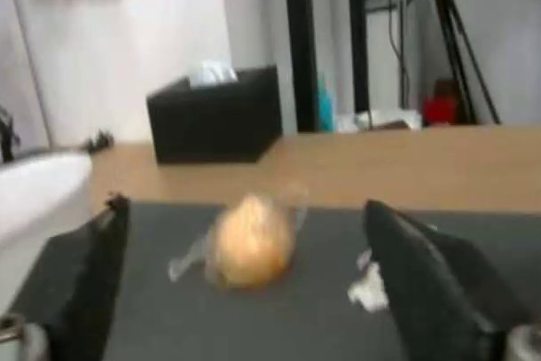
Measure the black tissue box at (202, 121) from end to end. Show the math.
Real size: about 22.4 cm
Endpoints: (152, 128), (279, 111)
Size in pixels = sqrt((279 - 152)^2 + (128 - 111)^2) = 128 px
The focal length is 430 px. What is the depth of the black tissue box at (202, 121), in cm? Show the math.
Distance = focal length * real size / size in pixels = 430 * 22.4 / 128 = 75.2 cm
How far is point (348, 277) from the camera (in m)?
0.400
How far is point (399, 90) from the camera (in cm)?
175.2
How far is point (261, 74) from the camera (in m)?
0.716
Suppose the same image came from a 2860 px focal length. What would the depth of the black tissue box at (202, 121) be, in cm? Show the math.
Distance = focal length * real size / size in pixels = 2860 * 22.4 / 128 = 500.5 cm
